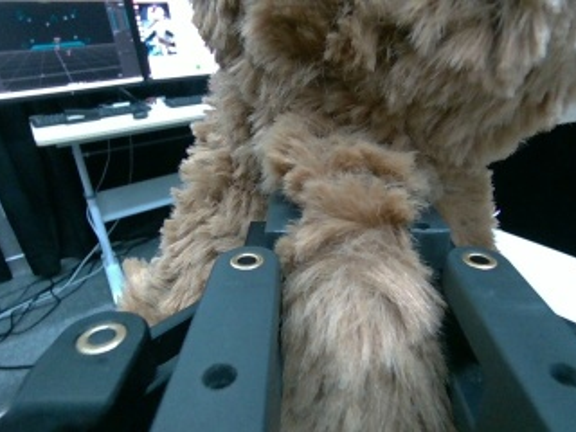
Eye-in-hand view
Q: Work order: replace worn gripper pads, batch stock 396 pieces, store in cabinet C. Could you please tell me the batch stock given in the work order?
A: The batch stock is 396 pieces.
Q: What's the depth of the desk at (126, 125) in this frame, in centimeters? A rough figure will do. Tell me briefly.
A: The camera is 147 cm from the desk at (126, 125).
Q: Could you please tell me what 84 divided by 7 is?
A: 84 divided by 7 is 12.
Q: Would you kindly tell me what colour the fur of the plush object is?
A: The fur is light brown.
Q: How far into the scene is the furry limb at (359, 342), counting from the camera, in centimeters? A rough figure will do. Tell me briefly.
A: The furry limb at (359, 342) sits about 7 cm away.
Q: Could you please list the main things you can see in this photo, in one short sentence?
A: I can see a furry plush object, dark gripper parts, a desk, screens, and cables on the floor.
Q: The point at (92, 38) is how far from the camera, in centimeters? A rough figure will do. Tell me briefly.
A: It's roughly 168 cm from the lens.
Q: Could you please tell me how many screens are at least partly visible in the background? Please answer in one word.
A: Two
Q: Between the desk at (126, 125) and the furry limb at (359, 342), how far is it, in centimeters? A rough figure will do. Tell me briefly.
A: roughly 157 cm
